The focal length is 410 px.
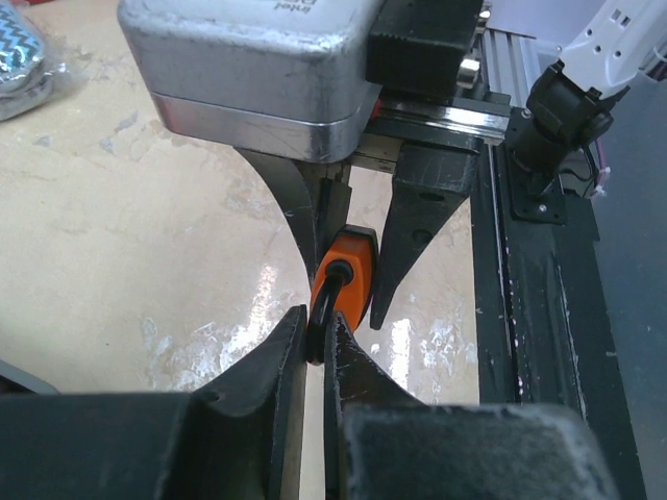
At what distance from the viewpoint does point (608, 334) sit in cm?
43.9

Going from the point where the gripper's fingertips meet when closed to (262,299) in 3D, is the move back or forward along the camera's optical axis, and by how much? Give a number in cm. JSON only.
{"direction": "forward", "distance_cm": 26.8}

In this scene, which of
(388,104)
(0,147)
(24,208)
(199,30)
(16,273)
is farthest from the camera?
(0,147)

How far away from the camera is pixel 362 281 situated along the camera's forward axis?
0.159m

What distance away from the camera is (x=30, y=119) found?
1.597 ft

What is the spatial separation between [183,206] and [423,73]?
1.431ft

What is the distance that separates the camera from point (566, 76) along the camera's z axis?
424 mm

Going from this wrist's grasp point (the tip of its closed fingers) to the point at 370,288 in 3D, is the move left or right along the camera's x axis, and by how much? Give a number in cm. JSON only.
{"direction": "right", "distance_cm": 2.2}

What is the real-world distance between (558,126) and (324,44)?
18.89 inches

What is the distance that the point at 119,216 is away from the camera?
0.440 m

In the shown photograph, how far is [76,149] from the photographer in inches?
18.69

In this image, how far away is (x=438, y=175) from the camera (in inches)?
4.53

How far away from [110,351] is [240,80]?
15.11 inches

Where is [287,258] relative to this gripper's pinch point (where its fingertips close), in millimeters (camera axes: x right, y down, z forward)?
(-49, -18, 294)

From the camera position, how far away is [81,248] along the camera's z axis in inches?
16.44

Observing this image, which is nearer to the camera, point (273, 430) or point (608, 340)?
point (273, 430)

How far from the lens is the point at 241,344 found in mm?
392

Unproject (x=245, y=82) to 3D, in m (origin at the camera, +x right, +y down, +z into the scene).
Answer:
(-0.015, -0.028, 0.066)

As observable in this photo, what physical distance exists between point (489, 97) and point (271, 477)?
0.114m

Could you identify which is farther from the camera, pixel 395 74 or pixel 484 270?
pixel 484 270

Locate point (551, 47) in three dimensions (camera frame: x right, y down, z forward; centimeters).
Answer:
(36.4, -35.4, 69.1)

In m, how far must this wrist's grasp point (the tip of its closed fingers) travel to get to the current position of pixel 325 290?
0.013

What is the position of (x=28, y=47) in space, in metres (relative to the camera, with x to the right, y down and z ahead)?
(-0.358, -0.237, 0.463)

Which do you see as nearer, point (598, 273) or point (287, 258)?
point (287, 258)

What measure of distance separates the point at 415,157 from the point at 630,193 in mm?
571

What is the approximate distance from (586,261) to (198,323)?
1.462 feet

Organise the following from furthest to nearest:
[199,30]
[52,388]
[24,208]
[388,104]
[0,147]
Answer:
[0,147]
[24,208]
[52,388]
[388,104]
[199,30]
